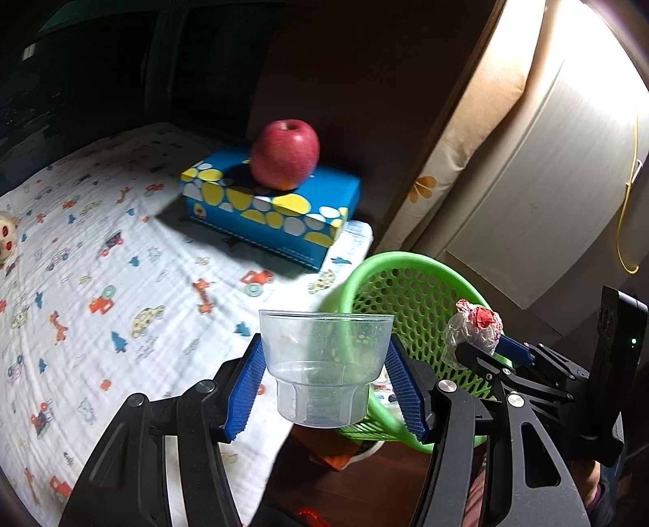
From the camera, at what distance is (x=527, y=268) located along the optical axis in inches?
21.12

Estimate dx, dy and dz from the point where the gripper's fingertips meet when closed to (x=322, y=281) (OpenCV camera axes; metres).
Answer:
(-0.002, -0.027, 0.194)

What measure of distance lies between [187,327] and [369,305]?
0.265 m

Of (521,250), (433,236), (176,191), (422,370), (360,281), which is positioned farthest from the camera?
(433,236)

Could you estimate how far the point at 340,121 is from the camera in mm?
330

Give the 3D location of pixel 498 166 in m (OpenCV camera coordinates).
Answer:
(0.428, -0.270, 0.459)

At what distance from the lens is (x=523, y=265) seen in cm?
53.8

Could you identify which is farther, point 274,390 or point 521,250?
point 521,250

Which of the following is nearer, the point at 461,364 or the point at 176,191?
the point at 461,364

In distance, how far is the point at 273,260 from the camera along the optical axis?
328mm

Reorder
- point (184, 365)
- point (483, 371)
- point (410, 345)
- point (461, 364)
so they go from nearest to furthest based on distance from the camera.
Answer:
point (483, 371), point (461, 364), point (184, 365), point (410, 345)

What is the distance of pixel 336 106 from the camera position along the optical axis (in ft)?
1.036

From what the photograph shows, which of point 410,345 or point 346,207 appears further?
point 410,345

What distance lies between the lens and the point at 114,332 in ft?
0.656

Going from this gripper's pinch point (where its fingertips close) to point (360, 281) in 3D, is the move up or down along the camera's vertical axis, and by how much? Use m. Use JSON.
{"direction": "up", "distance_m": 0.028}

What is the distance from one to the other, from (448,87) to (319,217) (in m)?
0.264

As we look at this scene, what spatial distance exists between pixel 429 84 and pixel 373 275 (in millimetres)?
284

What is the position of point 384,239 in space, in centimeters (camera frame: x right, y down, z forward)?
(20.1, -12.0, 80.7)

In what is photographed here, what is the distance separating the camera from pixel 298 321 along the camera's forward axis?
93mm

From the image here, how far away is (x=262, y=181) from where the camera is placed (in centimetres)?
26.8

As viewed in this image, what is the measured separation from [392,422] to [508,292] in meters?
0.667

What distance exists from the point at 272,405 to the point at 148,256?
9.69 inches

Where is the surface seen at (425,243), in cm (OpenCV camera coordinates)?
(35.8, -11.5, 82.6)

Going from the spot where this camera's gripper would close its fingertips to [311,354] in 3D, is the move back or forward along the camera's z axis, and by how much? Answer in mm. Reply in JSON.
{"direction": "back", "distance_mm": 38}

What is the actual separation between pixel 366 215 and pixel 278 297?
22.2 centimetres

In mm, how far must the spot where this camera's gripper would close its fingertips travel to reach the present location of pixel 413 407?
66

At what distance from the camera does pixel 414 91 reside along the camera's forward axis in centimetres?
26.0
